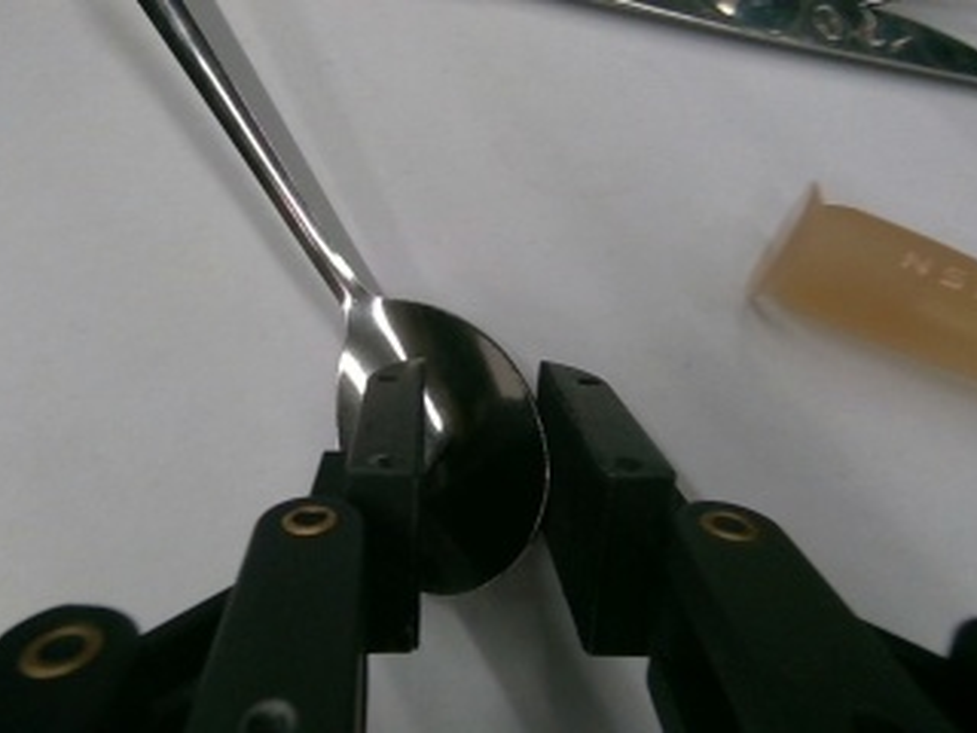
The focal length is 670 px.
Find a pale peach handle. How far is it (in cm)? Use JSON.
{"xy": [859, 273], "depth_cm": 10.2}
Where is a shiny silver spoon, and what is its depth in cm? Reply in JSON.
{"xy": [483, 447], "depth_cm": 9.1}
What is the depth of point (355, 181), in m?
0.14
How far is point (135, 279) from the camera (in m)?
0.14
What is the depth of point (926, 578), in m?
0.10
